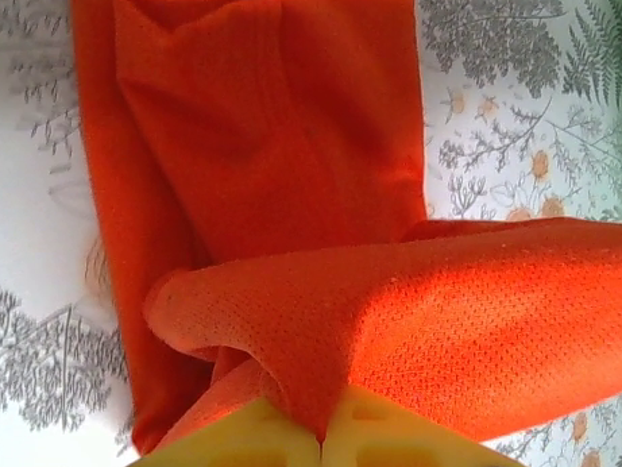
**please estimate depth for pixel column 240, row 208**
roughly 227 millimeters

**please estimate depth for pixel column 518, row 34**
roughly 361 millimeters

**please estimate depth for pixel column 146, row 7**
roughly 209 millimeters

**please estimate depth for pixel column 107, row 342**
roughly 213 millimeters

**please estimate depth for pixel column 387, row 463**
roughly 73 millimeters

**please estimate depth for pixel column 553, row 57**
roughly 384 millimeters

